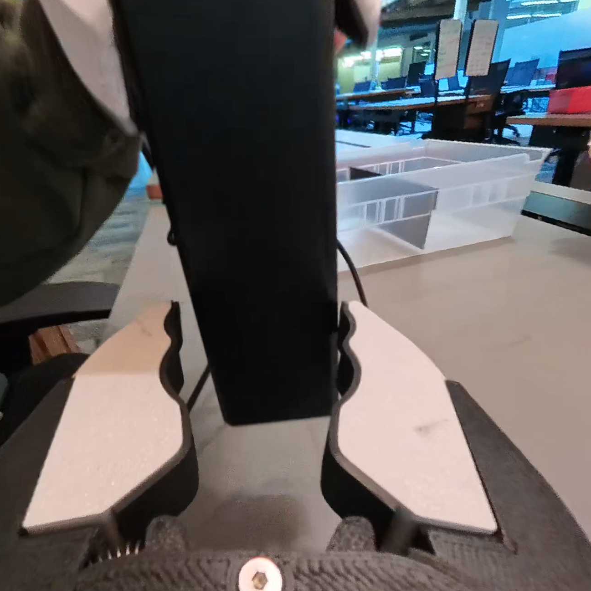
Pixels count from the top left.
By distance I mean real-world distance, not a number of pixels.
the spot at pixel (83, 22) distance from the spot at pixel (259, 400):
0.12 meters
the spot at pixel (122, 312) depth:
0.37 meters
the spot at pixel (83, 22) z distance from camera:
0.09 meters
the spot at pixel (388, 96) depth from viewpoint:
4.38 meters
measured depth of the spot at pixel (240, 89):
0.09 meters
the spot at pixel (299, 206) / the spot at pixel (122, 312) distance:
0.32 meters
